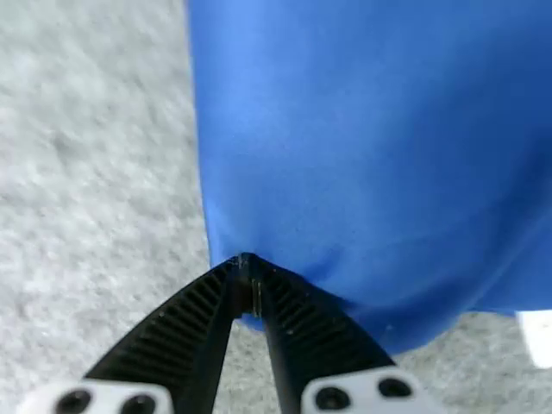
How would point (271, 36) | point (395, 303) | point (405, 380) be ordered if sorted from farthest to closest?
point (395, 303), point (271, 36), point (405, 380)

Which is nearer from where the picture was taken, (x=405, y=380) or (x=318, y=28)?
(x=405, y=380)

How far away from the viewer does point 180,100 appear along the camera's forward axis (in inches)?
4.59

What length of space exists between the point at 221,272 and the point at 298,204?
1.26 inches

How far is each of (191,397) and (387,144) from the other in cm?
8.7

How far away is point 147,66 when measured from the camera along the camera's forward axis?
11.3 cm

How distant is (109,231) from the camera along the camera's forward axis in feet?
0.431

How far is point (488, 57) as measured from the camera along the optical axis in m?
0.109

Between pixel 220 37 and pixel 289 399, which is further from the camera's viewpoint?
pixel 220 37

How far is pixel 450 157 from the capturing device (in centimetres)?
12.0

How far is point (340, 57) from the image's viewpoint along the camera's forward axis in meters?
0.108

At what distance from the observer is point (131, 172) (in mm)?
125

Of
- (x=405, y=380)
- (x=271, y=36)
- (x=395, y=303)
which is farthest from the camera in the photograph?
(x=395, y=303)

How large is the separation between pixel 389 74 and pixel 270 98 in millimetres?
34

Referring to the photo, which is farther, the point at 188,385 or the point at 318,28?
the point at 318,28

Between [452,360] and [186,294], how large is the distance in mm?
111

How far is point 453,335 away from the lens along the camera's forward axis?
14.8 cm

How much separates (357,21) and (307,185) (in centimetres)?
4.7

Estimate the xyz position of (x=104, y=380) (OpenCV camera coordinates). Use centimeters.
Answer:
(-3.3, 3.6, 7.9)

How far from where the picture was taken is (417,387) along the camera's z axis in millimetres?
75

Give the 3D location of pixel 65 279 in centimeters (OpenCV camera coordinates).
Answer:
(-7.1, 2.7, 13.9)

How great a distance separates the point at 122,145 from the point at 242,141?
0.038 meters

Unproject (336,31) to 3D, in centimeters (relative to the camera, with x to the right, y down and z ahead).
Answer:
(1.9, -4.6, 10.6)
